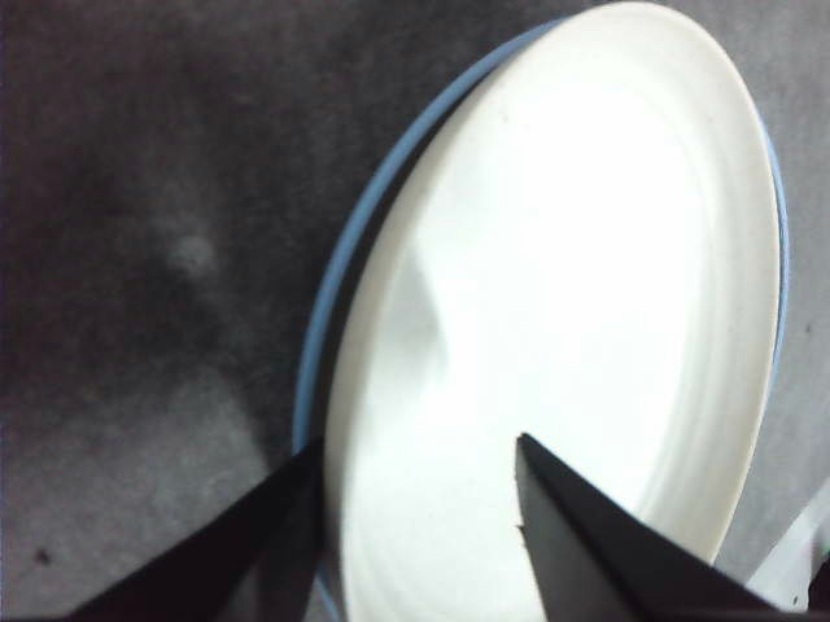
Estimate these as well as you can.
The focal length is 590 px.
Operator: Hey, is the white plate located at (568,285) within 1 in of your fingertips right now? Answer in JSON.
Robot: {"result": false}
